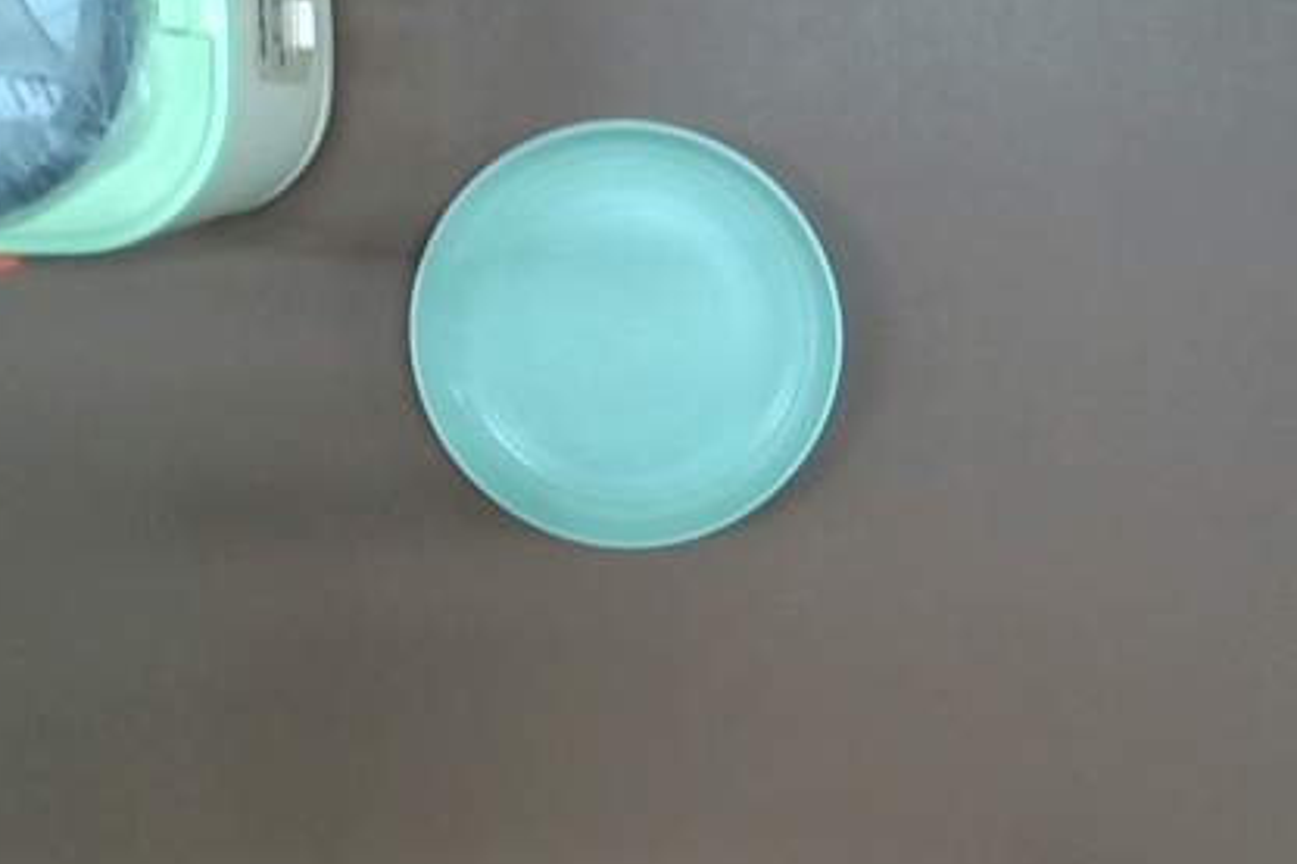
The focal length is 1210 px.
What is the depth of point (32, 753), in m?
0.624
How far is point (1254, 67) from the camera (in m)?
0.546
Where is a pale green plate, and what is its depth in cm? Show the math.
Position in the image: (628, 338)
Edges: (413, 335), (840, 335)
Span in the image = 840 - 413 = 427 px
Physical span ≈ 19.7 cm
Distance from the camera = focal length × physical span / span in the image = 1210 × 19.7 / 427 = 55.8 cm
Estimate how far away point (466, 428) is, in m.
0.569
